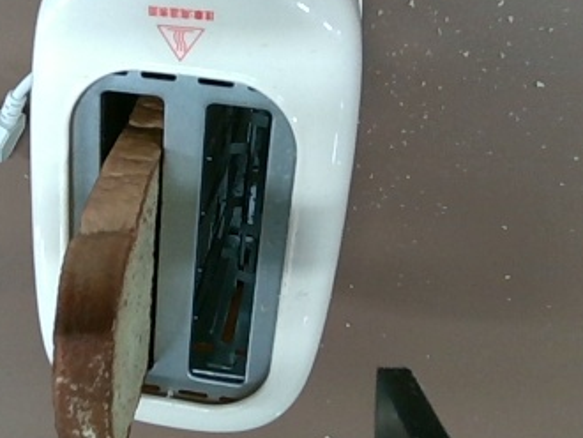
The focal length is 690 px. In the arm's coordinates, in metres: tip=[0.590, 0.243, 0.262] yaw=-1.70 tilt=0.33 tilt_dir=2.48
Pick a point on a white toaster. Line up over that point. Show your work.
White toaster: pixel (205, 149)
Where the gripper would land: (245, 166)
Error right in the picture ≈ -0.014 m
Error up in the picture ≈ 0.011 m
Picture right, in the arm's axes = (cos(yaw), sin(yaw)) = (cos(-1.70), sin(-1.70)) = (-0.129, -0.992)
Picture up, in the arm's axes = (-sin(yaw), cos(yaw)) = (0.992, -0.129)
Move = error right × picture right + error up × picture up = -0.014 × (-0.129, -0.992) + 0.011 × (0.992, -0.129) = (0.013, 0.012) m
New position = tip + move = (0.590, 0.243) + (0.013, 0.012) = (0.603, 0.255) m
Distance to move = √(0.013² + 0.012²) = 0.018 m
Lined up to begin with (within 0.02 m)? 0.018 < 0.02, so yes
